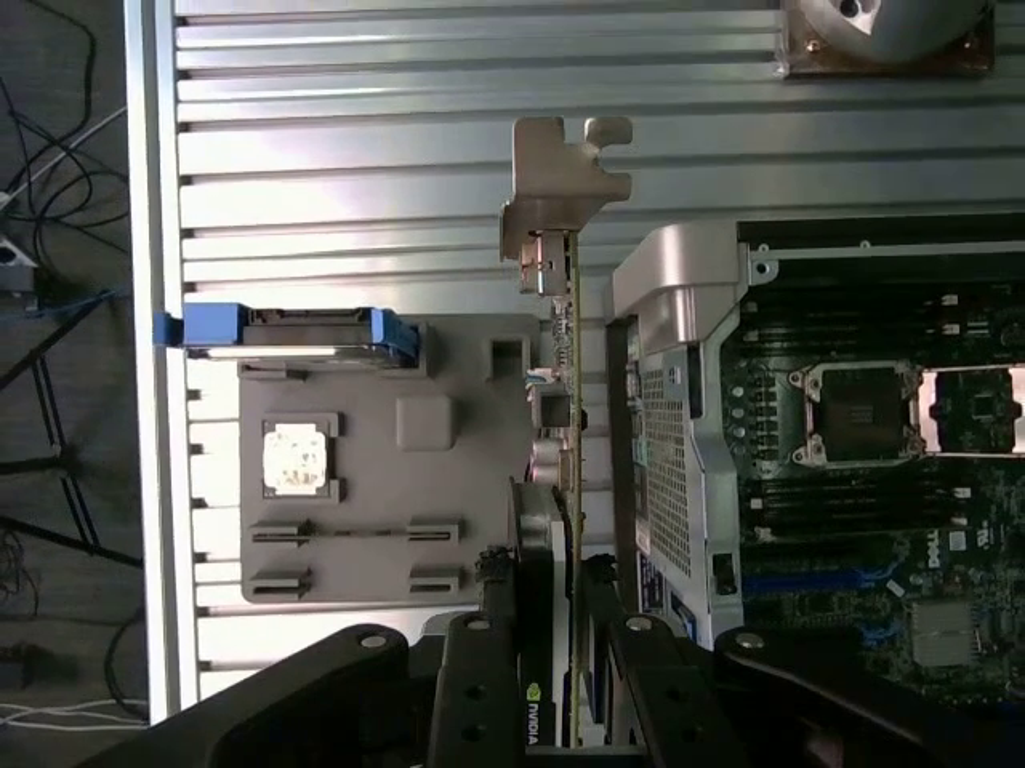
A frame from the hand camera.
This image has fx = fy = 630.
How wide does the CPU socket seen at (859, 404) measure in inches? Answer in JSON. Answer: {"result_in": 3}
